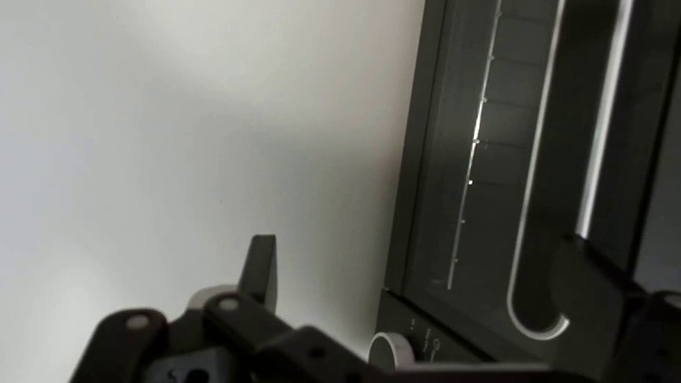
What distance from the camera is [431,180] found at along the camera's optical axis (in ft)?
1.107

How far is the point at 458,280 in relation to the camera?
0.310 metres

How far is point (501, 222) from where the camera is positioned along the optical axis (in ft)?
0.974

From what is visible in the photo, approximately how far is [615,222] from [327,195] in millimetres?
210

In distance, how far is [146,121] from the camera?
13.19 inches

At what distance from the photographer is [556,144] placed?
193 millimetres

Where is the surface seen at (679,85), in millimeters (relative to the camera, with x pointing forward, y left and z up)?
(192, -124, 39)

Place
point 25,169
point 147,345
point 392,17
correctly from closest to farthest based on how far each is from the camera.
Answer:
point 147,345 → point 25,169 → point 392,17

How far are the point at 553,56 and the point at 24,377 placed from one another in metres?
0.374

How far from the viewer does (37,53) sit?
31.2 centimetres

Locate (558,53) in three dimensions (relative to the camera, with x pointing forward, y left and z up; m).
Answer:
(0.192, -0.080, 0.051)

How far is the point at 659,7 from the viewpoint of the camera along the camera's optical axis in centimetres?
19.1

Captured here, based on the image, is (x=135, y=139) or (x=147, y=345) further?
(x=135, y=139)

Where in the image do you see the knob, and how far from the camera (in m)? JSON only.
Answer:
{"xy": [387, 353], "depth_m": 0.328}

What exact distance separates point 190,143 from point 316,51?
10.8 centimetres

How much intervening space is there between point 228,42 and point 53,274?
0.641ft

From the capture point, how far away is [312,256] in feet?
1.249

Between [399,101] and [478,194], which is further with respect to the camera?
[399,101]
